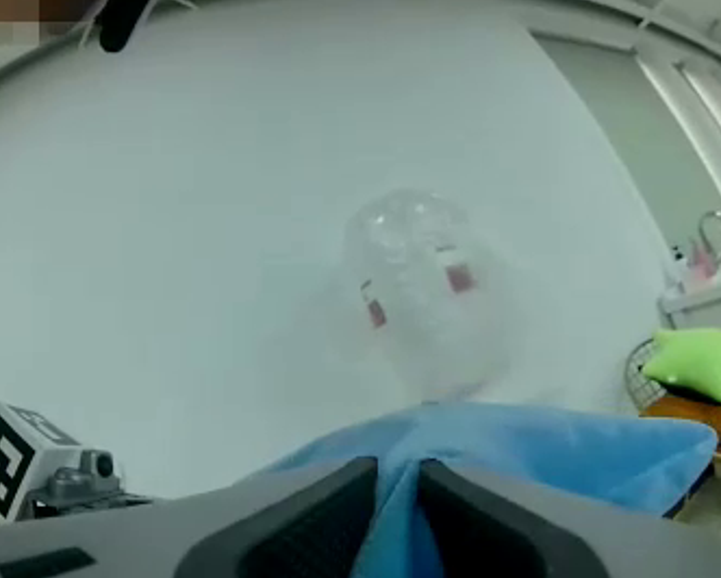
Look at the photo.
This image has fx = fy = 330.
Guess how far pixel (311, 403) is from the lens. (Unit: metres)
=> Depth: 0.789 m.
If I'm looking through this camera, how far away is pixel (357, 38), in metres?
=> Depth: 1.197 m.
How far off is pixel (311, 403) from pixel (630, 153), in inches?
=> It's about 82.7 in.
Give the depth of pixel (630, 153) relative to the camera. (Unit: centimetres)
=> Looks like 146.0 cm.
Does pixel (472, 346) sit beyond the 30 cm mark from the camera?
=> yes
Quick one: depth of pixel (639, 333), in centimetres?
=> Around 93.5 cm.
